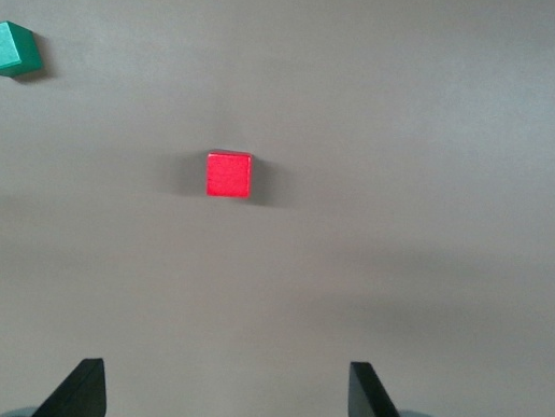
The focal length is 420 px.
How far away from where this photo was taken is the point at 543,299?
62.2cm

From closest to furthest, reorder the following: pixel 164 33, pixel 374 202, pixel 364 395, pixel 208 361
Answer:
1. pixel 364 395
2. pixel 164 33
3. pixel 374 202
4. pixel 208 361

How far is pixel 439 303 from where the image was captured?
2.028ft

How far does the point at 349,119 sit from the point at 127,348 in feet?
1.531

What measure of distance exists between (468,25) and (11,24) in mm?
565

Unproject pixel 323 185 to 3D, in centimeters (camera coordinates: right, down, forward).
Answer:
(6.2, -3.1, 57.8)

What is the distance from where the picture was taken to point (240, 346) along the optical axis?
62.2 centimetres

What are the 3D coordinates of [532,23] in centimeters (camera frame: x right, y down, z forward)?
(32.5, -23.6, 54.9)

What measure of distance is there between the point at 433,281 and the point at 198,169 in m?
0.374

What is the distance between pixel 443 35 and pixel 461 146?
5.72 inches

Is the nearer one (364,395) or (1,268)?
(364,395)

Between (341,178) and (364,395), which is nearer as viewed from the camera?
(364,395)

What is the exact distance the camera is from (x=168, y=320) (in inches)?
24.02

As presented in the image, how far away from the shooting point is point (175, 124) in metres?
0.556

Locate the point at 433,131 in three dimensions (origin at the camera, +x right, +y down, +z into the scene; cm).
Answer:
(20.9, -10.2, 57.0)

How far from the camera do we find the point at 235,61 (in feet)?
1.782

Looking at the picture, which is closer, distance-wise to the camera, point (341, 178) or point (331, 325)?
point (341, 178)

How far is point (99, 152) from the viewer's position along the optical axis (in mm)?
560

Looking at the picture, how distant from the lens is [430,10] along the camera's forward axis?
541mm

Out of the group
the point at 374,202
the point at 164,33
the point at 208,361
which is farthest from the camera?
the point at 208,361

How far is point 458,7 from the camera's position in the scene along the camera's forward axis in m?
0.541

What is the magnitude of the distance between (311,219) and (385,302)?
0.551 ft

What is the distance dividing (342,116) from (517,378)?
0.485 metres
